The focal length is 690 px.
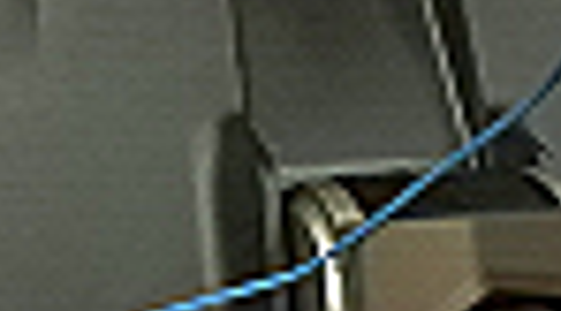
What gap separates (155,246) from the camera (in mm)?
412

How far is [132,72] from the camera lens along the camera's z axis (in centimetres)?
43.7

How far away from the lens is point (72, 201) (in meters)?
0.408

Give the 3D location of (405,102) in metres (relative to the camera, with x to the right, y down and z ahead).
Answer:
(0.098, -0.041, 0.533)

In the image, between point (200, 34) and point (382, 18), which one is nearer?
point (200, 34)

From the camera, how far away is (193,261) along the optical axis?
41.4cm

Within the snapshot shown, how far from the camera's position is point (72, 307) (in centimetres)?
39.3

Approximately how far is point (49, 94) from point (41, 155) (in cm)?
3.7

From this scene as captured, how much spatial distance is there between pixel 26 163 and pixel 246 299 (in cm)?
14.9

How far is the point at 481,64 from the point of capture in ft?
1.744

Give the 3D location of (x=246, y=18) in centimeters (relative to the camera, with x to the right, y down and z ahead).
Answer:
(-2.4, -9.9, 50.6)

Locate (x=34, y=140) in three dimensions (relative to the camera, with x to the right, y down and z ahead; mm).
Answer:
(-142, -9, 411)

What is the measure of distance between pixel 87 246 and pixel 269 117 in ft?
0.506

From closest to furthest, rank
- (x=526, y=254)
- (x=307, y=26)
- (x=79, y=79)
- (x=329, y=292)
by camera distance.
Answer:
(x=526, y=254) → (x=329, y=292) → (x=79, y=79) → (x=307, y=26)

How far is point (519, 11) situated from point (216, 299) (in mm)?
353

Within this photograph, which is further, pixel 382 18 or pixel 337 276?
pixel 382 18

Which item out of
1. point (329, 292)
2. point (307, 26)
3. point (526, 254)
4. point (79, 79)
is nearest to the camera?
point (526, 254)

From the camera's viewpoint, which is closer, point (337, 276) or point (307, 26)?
point (337, 276)

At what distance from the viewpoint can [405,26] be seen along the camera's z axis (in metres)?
0.557

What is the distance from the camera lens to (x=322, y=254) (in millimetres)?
338

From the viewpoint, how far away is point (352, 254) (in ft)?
1.141

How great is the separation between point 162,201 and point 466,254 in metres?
0.199

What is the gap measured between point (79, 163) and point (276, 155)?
13.2 centimetres
